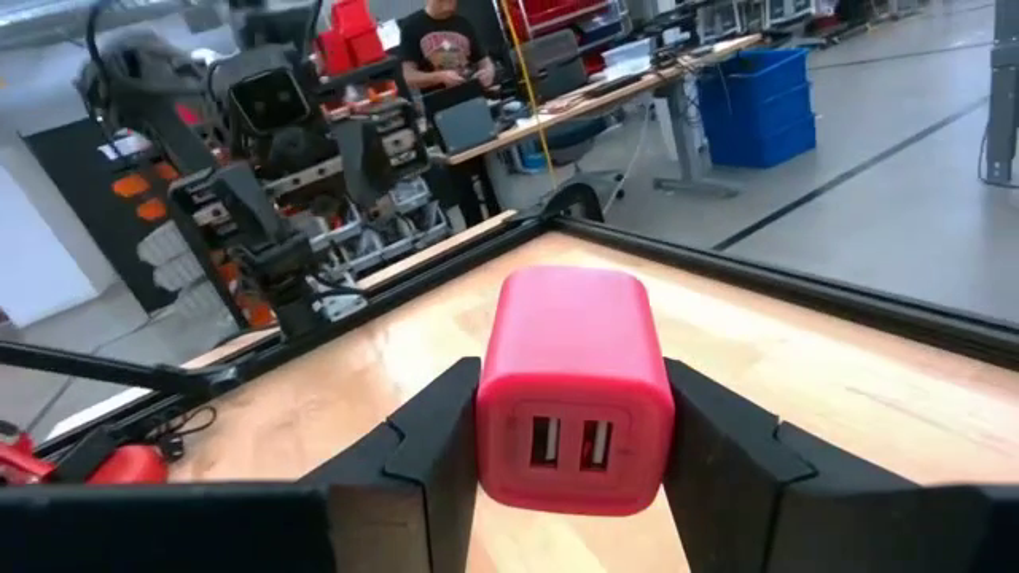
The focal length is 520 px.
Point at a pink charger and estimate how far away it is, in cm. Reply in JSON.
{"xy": [575, 387], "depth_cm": 8.0}
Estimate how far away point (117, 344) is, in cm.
325.6
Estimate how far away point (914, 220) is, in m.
2.130
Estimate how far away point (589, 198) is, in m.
0.772
